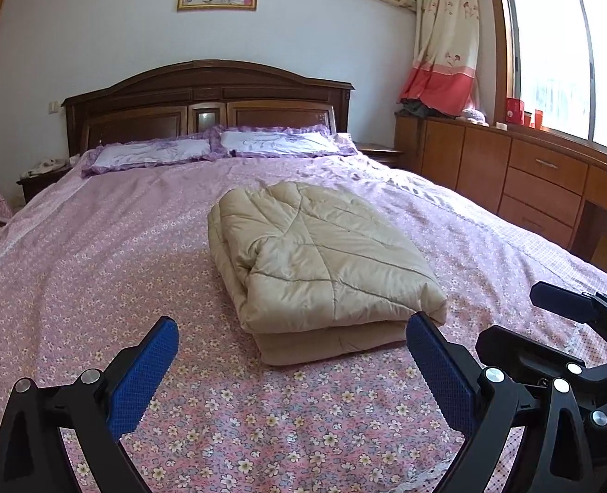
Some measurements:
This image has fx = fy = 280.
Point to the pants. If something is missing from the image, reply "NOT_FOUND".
NOT_FOUND
Give the pixel coordinates of a folded beige quilt. If something is missing from the image, reply "NOT_FOUND".
(324, 264)
between point (215, 40) and point (191, 397) which is further from camera
Point (215, 40).
Locate a floral bedspread with one point. If something is missing from the image, reply "NOT_FOUND".
(80, 278)
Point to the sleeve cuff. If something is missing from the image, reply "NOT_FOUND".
NOT_FOUND
